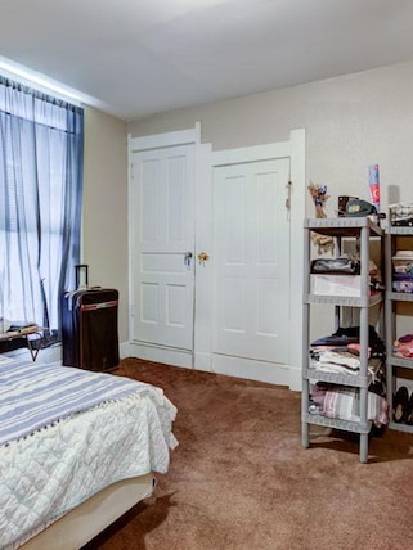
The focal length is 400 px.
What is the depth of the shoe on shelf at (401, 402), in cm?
268.3
